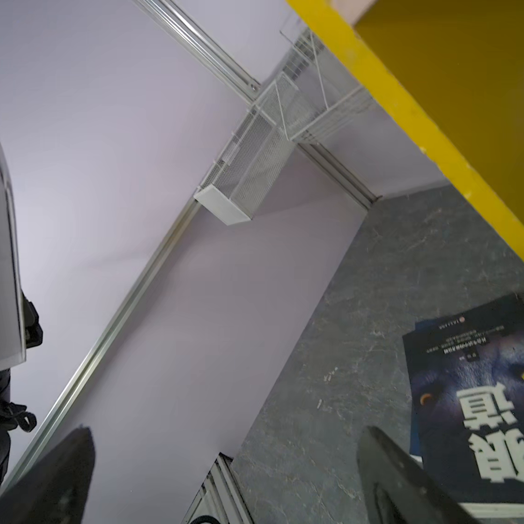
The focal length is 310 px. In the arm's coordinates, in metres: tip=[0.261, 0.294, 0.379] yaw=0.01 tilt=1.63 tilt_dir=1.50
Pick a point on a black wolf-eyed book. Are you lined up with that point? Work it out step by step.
Black wolf-eyed book: at (496, 408)
Going straight down, the gripper lands: right of the picture
Offset right in the picture ~ 0.043 m, ignoring height (the point only appears left of the landing spot because of the viewpoint)
Offset up in the picture ~ 0.191 m
Picture right, in the arm's axes = (cos(yaw), sin(yaw)) = (cos(0.01), sin(0.01)) = (1.000, 0.010)
Picture up, in the arm's axes = (-sin(yaw), cos(yaw)) = (-0.010, 1.000)
Move = offset right * picture right + offset up * picture up = 0.043 * (1.000, 0.010) + 0.191 * (-0.010, 1.000) = (0.041, 0.191) m
Goal = tip + move = (0.261, 0.294) + (0.041, 0.191) = (0.302, 0.485) m
Length of the move = sqrt(0.041**2 + 0.191**2) = 0.195 m
Lined up (within 0.02 m)? 0.195 >= 0.02, so no
